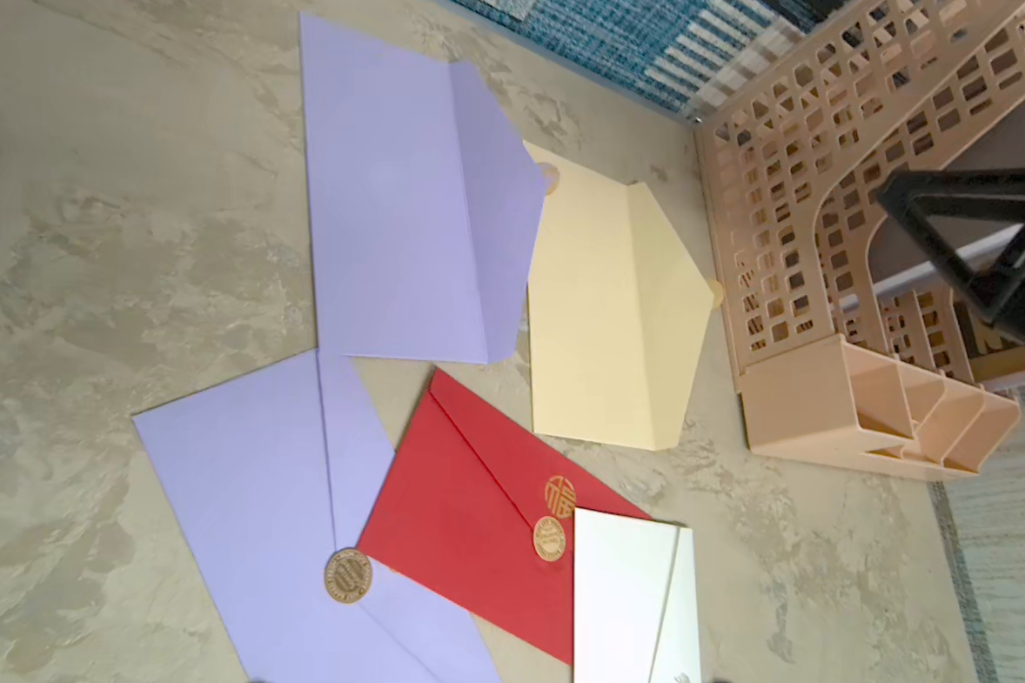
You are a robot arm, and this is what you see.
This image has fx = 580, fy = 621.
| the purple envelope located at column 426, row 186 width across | 0.15 m |
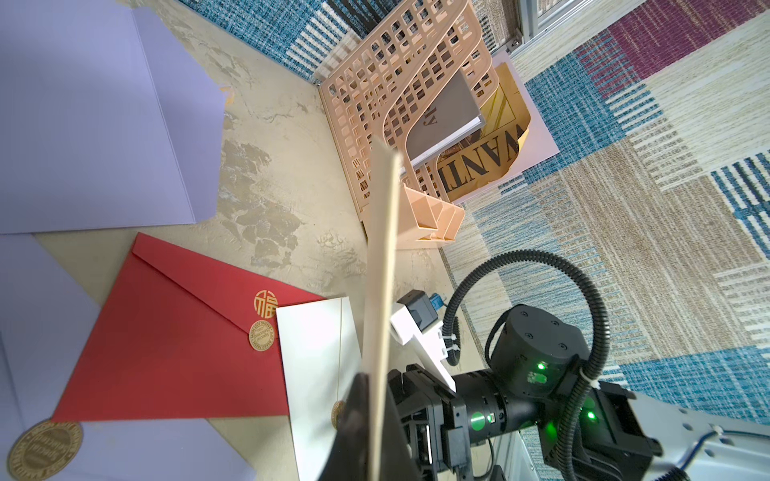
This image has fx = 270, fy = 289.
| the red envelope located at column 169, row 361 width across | 0.14 m |
